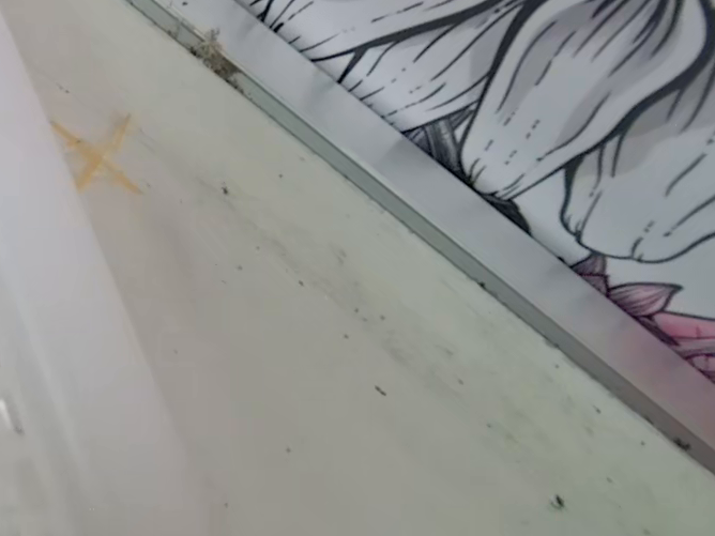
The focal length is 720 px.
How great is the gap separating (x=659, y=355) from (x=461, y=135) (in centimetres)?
10.5

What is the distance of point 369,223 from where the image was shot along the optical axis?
25.7 cm

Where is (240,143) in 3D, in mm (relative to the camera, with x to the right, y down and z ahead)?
(-38, -37, 238)

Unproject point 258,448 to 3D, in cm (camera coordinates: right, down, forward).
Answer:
(-3.0, 4.9, 21.9)

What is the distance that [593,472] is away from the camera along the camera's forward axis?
27.9 cm

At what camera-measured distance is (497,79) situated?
0.861 ft

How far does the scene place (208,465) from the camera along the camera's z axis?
0.209 metres

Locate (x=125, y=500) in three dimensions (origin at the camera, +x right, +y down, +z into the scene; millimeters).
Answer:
(-30, 29, 93)

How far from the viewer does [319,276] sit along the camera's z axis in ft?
0.797

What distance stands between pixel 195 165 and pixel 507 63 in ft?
0.335

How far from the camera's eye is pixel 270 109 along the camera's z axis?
9.97 inches

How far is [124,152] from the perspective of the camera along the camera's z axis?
0.216 m

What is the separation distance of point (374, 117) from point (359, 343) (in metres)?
0.087

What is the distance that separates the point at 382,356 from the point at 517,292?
0.209ft

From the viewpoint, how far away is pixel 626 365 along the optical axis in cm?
31.0

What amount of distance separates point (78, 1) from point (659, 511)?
241mm

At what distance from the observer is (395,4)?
25.1 cm
